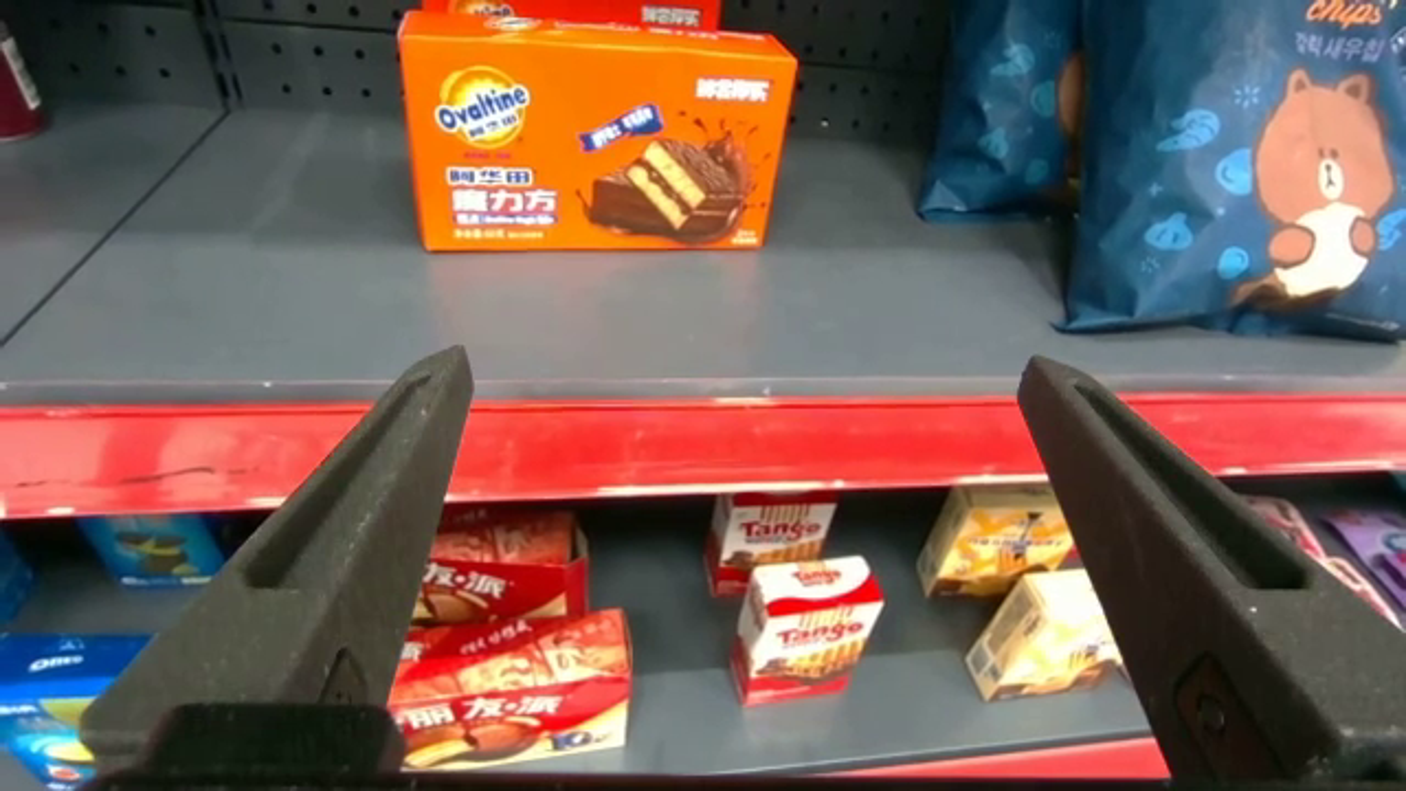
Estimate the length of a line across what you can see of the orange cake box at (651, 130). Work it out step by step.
Physical size ≈ 17.2 cm
Edges: (409, 130), (785, 130)
Apparent size = 785 - 409 = 376 px
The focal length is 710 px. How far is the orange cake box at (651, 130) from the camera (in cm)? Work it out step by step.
Depth = focal length * physical size / apparent size = 710 * 17.2 / 376 = 32.5 cm
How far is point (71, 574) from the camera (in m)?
0.56
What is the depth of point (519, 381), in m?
0.28
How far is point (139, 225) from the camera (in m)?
0.33
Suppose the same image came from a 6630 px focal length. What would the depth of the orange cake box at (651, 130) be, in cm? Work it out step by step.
Depth = focal length * physical size / apparent size = 6630 * 17.2 / 376 = 303.3 cm
